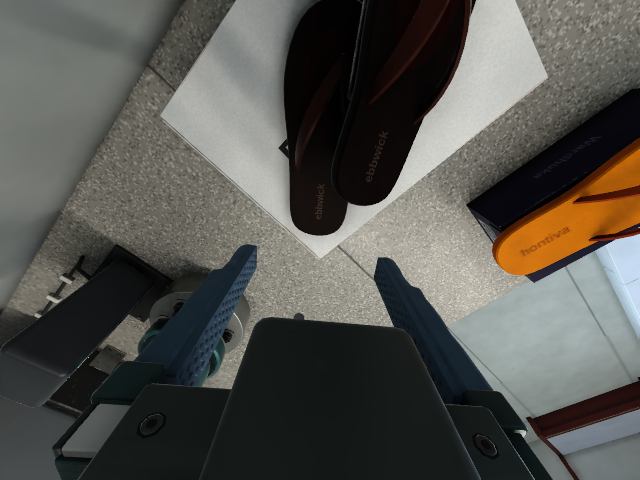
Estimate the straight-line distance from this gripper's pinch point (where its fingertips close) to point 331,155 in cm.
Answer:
10.6

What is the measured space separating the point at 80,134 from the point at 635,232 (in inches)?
22.67

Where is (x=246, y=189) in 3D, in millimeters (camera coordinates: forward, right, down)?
(250, -75, -51)

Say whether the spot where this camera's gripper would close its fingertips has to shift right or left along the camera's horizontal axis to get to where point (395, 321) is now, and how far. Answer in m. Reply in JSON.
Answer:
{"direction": "right", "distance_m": 0.040}

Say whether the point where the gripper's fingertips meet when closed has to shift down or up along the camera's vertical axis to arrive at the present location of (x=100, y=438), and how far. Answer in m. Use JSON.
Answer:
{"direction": "down", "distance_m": 0.027}

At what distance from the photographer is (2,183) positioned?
232mm

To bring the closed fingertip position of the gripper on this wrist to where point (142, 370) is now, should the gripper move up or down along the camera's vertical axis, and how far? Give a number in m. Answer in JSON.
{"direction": "down", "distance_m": 0.020}

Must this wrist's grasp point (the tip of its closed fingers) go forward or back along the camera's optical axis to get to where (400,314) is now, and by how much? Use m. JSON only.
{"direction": "back", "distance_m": 0.051}

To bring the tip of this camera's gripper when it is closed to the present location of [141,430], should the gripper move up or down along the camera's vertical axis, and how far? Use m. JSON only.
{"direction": "down", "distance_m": 0.021}

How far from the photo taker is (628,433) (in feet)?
6.67

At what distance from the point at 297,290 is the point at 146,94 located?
327 millimetres

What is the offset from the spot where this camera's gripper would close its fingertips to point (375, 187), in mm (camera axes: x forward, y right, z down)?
(23, 45, -56)

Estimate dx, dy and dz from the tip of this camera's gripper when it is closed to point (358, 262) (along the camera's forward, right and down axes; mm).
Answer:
(219, 63, 20)

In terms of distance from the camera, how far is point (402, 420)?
0.03 metres

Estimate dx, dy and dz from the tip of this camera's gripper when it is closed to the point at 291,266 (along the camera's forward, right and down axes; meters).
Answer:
(0.224, -0.043, 0.027)

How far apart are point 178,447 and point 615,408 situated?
10.626 feet

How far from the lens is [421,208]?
343 mm

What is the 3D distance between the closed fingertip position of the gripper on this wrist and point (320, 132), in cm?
11.6

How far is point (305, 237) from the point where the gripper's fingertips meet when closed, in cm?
11.1

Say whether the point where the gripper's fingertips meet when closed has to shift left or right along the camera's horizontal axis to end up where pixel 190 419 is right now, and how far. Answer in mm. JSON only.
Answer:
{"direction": "left", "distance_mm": 24}
